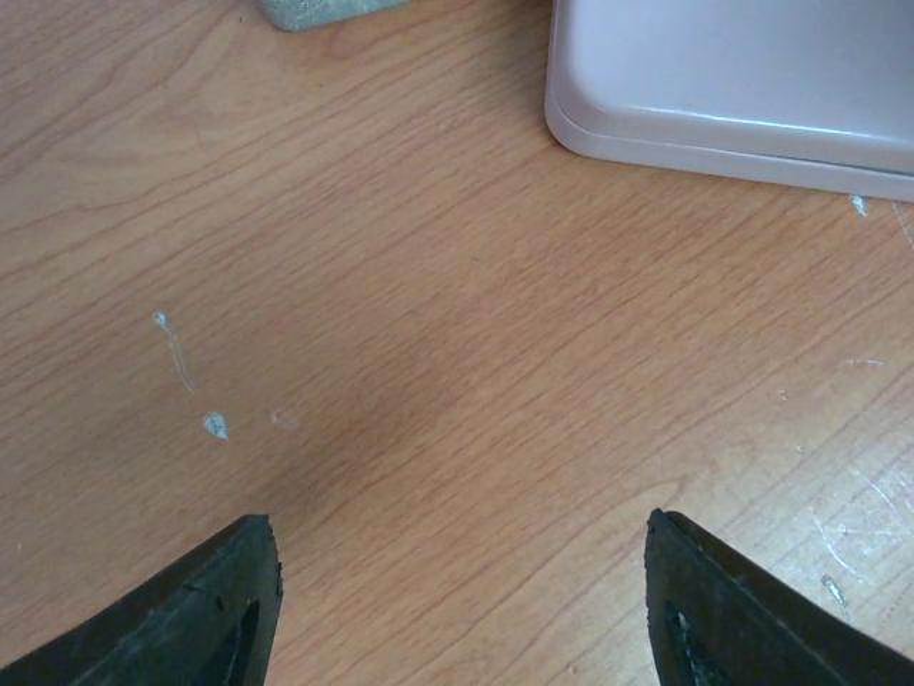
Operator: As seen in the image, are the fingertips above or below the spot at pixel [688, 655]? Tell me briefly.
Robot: The fingertips appear above the spot at pixel [688, 655] in the image.
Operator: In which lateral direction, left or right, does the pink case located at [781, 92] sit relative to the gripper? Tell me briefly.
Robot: Looks like right.
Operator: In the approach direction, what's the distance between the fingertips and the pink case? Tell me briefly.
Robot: Still 9.0 cm.
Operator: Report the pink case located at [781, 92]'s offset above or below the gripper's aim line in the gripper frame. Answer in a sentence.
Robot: Move 7.1 cm up.
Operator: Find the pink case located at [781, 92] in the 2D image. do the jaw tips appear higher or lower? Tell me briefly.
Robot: In the 2D image, the jaw tips appear lower than the pink case located at [781, 92].
